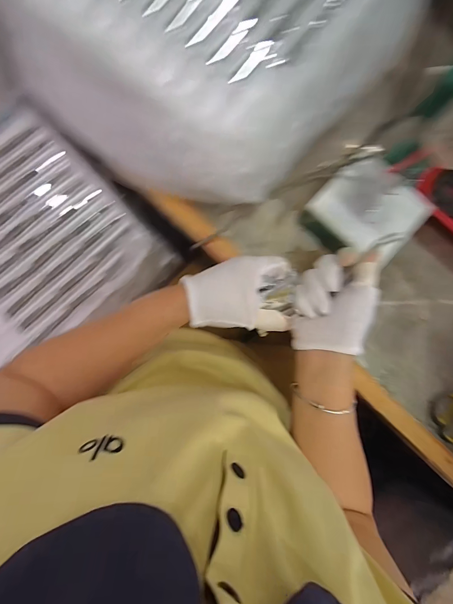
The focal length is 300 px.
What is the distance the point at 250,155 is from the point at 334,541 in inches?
13.36

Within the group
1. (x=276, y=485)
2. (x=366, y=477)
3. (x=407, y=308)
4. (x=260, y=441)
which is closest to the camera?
(x=276, y=485)

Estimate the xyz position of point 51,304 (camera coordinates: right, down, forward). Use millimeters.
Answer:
(-285, 3, 492)

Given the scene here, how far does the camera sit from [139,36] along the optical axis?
325 millimetres

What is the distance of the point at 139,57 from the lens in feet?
1.056

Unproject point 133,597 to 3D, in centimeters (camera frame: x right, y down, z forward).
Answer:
(-4.3, 13.6, 13.9)

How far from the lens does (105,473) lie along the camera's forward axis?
18.4 centimetres

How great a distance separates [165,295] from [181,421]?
124 mm

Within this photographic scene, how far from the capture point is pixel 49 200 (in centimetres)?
49.5

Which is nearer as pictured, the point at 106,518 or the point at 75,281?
the point at 106,518

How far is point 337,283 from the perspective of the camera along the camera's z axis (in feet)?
1.002

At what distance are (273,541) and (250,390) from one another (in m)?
0.183

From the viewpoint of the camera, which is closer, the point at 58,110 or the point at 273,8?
the point at 273,8

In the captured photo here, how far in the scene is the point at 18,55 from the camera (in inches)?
14.07

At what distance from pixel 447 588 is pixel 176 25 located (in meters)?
1.067

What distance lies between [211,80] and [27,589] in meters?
0.420

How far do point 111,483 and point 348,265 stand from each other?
0.282 metres

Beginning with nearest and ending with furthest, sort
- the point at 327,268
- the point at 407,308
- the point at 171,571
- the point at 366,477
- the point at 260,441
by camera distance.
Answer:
the point at 171,571 → the point at 260,441 → the point at 327,268 → the point at 366,477 → the point at 407,308

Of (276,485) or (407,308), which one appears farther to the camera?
(407,308)

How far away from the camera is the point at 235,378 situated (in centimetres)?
37.7

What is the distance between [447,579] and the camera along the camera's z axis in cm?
62.6

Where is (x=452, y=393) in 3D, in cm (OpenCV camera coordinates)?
(32.2, 13.0, 43.0)

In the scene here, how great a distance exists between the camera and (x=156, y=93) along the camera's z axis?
319 mm
